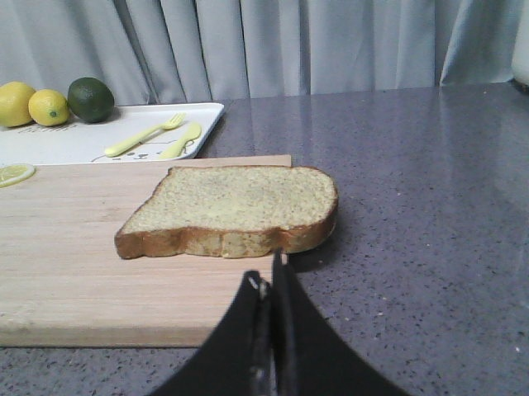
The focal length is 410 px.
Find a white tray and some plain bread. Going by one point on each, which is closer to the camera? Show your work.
White tray: at (83, 140), depth ≈ 56.6 cm
Plain bread: at (235, 211), depth ≈ 27.4 cm
Comparison: 27.4 < 56.6
Answer: plain bread
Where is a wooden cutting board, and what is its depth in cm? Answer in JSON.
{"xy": [74, 264], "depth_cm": 26.4}
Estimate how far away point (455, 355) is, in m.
0.20
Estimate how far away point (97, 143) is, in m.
0.55
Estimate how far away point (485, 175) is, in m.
0.38
